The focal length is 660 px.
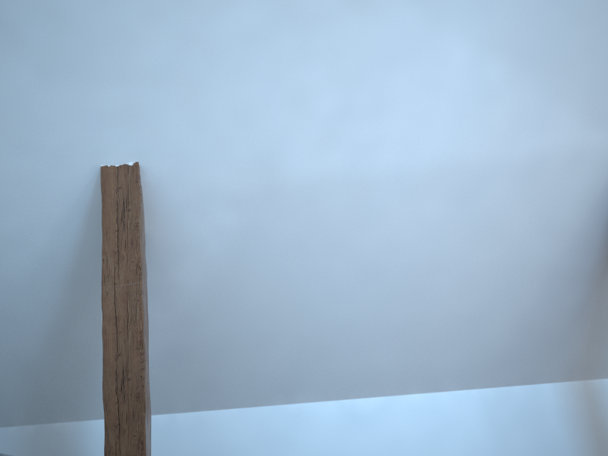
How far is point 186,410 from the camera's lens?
309 cm

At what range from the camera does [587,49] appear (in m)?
2.67

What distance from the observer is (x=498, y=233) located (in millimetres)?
2940

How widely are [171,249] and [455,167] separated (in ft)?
4.07

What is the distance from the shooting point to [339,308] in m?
2.98

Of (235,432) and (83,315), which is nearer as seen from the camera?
(83,315)

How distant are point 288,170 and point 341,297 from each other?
2.10ft

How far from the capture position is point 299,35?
2507mm

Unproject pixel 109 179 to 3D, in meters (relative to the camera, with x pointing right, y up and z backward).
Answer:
(-0.77, 0.19, -2.60)

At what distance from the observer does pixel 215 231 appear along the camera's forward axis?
2.77 metres

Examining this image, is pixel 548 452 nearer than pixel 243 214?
No

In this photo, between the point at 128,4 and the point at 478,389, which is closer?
the point at 128,4

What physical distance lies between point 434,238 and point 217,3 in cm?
134

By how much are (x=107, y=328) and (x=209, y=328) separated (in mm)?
546

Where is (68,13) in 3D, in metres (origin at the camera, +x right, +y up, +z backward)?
(-0.86, 0.78, -2.38)

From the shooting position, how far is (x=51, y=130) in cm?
253

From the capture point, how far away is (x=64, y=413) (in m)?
3.02

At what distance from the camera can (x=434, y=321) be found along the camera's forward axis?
121 inches

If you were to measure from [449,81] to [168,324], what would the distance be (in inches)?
61.9

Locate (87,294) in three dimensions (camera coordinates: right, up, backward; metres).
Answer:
(-0.92, -0.28, -2.81)

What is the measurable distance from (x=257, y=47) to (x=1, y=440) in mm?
2081

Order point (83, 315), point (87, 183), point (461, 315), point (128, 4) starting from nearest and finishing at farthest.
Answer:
point (128, 4) < point (87, 183) < point (83, 315) < point (461, 315)

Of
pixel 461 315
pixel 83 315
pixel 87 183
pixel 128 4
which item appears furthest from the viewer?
pixel 461 315
